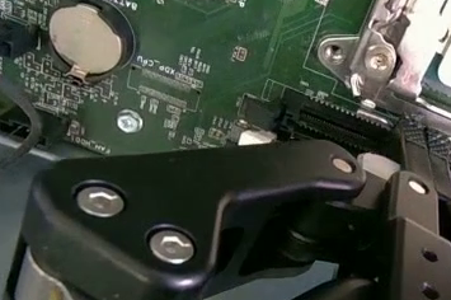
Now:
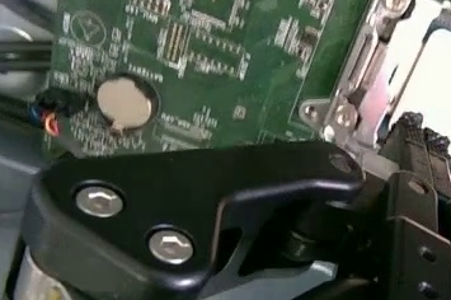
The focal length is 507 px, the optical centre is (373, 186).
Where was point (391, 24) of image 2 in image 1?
out of view
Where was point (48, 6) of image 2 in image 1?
out of view
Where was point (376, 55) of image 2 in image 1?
out of view
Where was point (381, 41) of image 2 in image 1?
out of view
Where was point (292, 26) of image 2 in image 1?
out of view
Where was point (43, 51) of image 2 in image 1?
out of view
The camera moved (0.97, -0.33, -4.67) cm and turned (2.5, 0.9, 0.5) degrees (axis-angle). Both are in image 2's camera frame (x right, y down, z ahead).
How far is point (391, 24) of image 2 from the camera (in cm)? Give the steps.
Same point in image 1: out of view, so can't triangulate
Estimated depth ≈ 17.5 cm
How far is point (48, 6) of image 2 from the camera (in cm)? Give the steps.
Same point in image 1: out of view, so can't triangulate
Estimated depth ≈ 19.0 cm
